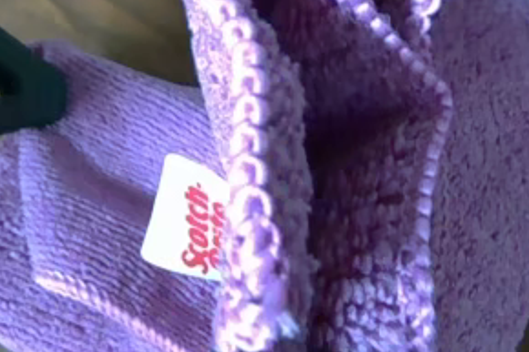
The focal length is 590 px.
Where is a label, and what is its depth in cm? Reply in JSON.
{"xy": [188, 221], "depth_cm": 16.5}
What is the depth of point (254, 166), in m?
0.07
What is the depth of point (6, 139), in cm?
18.7
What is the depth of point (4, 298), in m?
0.18
